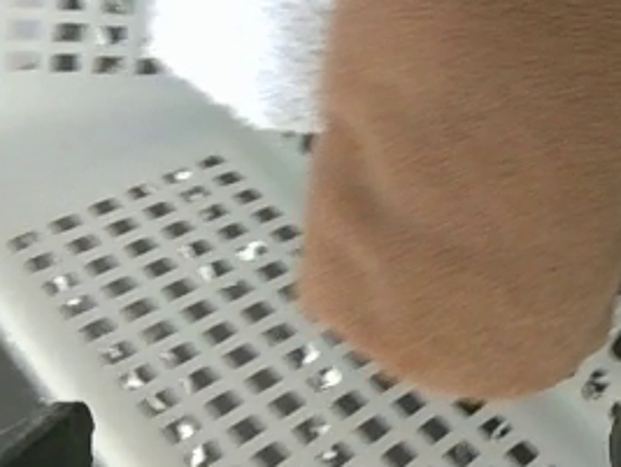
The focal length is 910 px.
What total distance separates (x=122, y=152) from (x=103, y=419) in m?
0.099

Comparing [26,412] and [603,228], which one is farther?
[26,412]

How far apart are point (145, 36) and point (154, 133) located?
32 millimetres

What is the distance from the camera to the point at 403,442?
239 mm

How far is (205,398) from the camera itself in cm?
24.4

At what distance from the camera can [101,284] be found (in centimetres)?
26.8

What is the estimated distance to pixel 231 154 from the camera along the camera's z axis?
0.308m

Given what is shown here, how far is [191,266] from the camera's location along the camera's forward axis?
0.273 meters

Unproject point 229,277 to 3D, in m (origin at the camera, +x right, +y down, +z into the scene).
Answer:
(-0.024, 0.013, 0.270)

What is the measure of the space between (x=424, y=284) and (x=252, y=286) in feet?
0.297

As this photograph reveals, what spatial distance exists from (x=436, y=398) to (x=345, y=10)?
0.112 metres

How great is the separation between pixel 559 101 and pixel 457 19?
2.4cm

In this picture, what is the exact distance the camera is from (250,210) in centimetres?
28.9

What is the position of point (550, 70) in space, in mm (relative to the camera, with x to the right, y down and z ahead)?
(43, -29, 164)

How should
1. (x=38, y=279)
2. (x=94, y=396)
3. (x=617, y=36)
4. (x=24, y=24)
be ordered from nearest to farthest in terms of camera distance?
(x=617, y=36) → (x=94, y=396) → (x=38, y=279) → (x=24, y=24)

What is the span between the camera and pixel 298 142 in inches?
12.05

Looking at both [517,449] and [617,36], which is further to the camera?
[517,449]

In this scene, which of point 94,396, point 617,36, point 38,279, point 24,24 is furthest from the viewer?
point 24,24

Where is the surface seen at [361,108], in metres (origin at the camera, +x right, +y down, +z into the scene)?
(0.010, -0.025, 0.185)

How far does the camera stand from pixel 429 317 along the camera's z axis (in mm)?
189

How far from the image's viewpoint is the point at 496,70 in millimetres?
166

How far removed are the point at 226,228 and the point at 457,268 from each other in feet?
0.379
